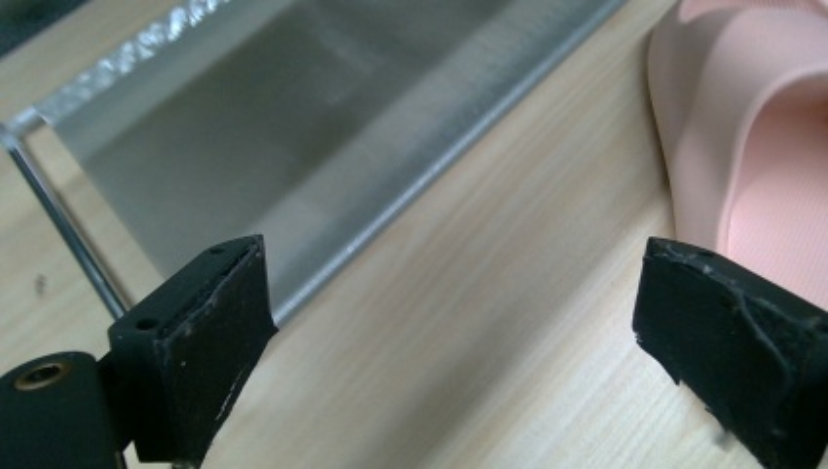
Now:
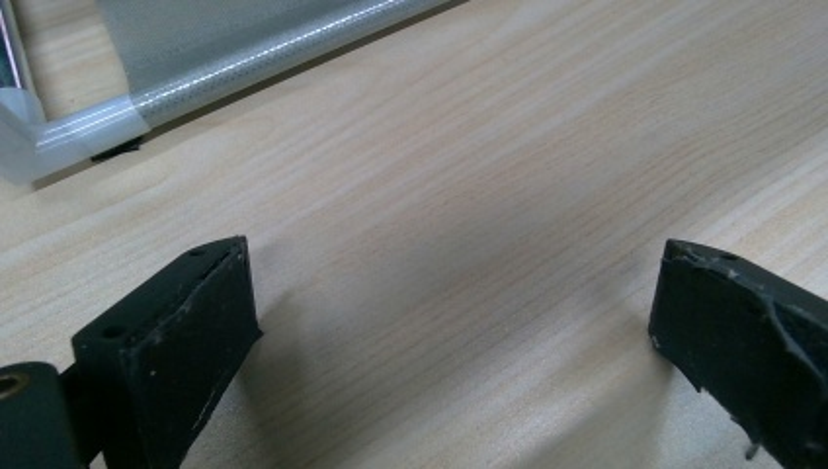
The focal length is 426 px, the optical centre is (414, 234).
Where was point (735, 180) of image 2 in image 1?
[537, 327]
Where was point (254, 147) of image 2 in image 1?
[287, 365]
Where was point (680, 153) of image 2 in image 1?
[509, 315]
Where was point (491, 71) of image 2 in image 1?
[402, 282]
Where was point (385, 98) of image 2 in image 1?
[348, 316]
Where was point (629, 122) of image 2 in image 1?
[481, 300]
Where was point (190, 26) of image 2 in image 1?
hidden
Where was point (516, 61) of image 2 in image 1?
[415, 271]
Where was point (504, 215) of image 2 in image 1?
[422, 377]
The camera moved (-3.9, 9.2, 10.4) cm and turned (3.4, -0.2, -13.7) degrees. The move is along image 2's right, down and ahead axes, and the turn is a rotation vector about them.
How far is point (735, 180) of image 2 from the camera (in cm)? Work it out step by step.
Match in image 1: (537, 327)
Lens distortion: small
Without the rotation = (537, 327) rotated by (-3.4, 0.2, 13.7) degrees = (512, 381)
Shift in x = 512 − 735 = -223 px
Pixels from centre = 512 − 414 = 98 px
Depth = (focal length × move right − pixels from centre × move ahead) ÷ shift = (426 × (-3.9) − 98 × 10.4) ÷ (-223) = (-1661.4 − 1019.2) ÷ (-223) = -2680.6 ÷ (-223) = 12.0 cm
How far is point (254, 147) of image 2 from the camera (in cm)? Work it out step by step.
Match in image 1: (287, 365)
Lens distortion: small
Without the rotation = (287, 365) rotated by (-3.4, 0.2, 13.7) degrees = (255, 358)
Shift in y = 358 − 147 = 211 px
Pixels from centre = 358 − 234 = 124 px
Depth = (focal length × move down − pixels from centre × move ahead) ÷ shift = (426 × 9.2 − 124 × 10.4) ÷ 211 = (3919.2 − 1289.6) ÷ 211 = 2629.6 ÷ 211 = 12.5 cm
